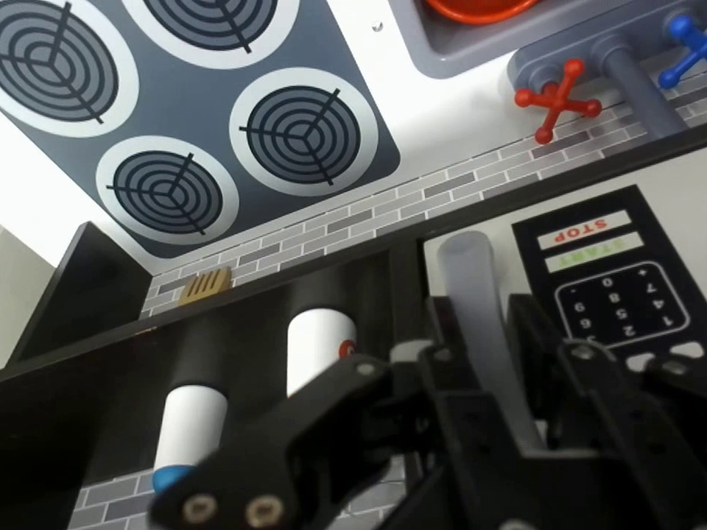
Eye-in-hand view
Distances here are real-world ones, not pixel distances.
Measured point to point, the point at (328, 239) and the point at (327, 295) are 8 inches apart.
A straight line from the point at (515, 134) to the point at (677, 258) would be 11 inches long.
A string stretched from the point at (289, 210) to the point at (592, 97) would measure 10 inches.
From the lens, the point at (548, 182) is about 9 inches away.
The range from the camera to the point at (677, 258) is 7 inches.
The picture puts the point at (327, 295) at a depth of 10 inches.
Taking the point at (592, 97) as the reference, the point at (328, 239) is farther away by 4 inches.
